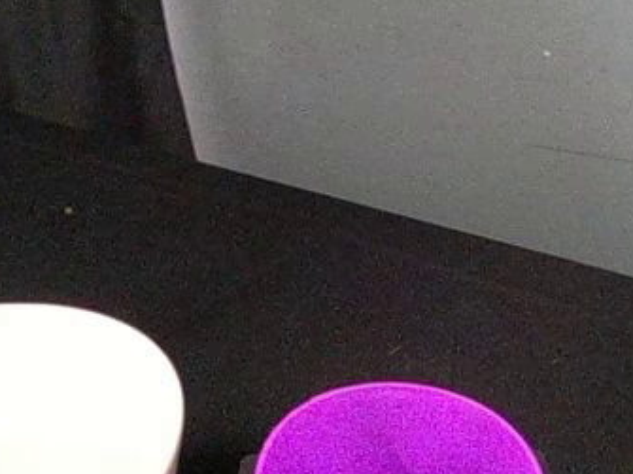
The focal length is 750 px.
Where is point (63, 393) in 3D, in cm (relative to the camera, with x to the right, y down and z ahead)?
(-7.8, 4.8, 23.5)

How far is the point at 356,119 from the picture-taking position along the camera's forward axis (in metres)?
0.83

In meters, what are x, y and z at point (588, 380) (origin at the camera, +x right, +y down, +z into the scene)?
(0.115, 0.060, 0.312)

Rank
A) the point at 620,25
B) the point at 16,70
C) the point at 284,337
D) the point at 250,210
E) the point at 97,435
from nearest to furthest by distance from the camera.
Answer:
the point at 97,435 → the point at 284,337 → the point at 250,210 → the point at 620,25 → the point at 16,70

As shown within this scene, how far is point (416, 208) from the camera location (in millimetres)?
827

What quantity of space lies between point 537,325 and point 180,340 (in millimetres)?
171

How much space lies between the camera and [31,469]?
9.59 inches

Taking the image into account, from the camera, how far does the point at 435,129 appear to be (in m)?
0.77

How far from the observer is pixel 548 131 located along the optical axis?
27.36 inches

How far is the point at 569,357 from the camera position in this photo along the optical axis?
32.5 centimetres

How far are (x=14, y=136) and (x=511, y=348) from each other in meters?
0.46

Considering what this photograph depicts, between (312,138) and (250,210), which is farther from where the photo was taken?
(312,138)

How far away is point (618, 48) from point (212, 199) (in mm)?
380

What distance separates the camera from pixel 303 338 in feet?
1.18

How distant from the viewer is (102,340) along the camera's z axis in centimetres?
22.4

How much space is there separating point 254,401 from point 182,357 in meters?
0.05

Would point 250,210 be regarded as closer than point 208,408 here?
No

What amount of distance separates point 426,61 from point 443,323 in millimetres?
449

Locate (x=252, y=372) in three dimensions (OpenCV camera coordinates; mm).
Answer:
(-29, 62, 344)

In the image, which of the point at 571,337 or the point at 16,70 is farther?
the point at 16,70

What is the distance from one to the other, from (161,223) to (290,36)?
43.4 cm

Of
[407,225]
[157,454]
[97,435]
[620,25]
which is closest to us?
[157,454]

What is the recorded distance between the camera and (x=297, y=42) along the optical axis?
0.83 m
